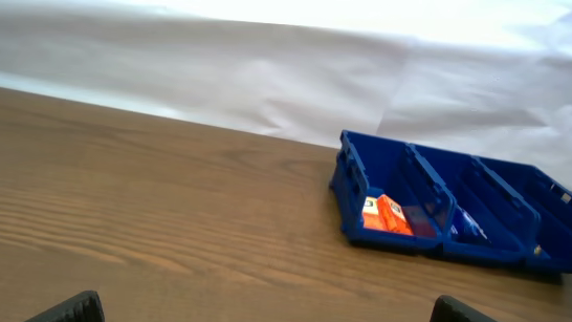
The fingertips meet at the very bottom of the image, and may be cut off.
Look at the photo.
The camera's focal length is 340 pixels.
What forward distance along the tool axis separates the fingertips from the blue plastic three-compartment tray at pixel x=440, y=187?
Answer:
28.4 centimeters.
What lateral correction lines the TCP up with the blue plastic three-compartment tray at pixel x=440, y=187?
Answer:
Right: 18.6 centimeters.
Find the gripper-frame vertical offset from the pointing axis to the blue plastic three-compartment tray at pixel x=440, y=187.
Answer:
Down: 9.4 centimeters.
